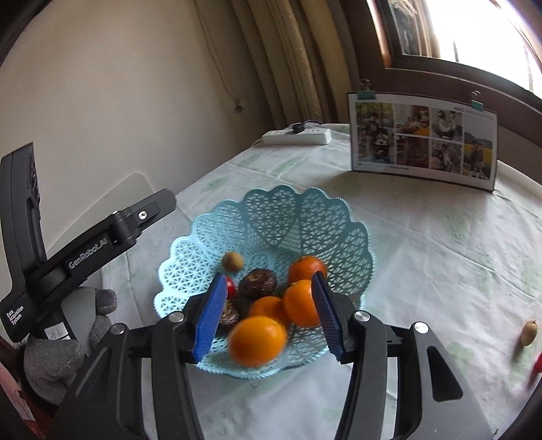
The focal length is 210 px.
Prompt: Quick check: how far is the surface at [152, 215] from the surface at [194, 200], in inches?
Response: roughly 12 inches

Prompt: What is the depth value of the surface at [152, 215], in inches?
Response: roughly 5 inches

Prompt: Which object lies further away from the lens, the surface at [194, 200] or the surface at [420, 231]?
Response: the surface at [194, 200]

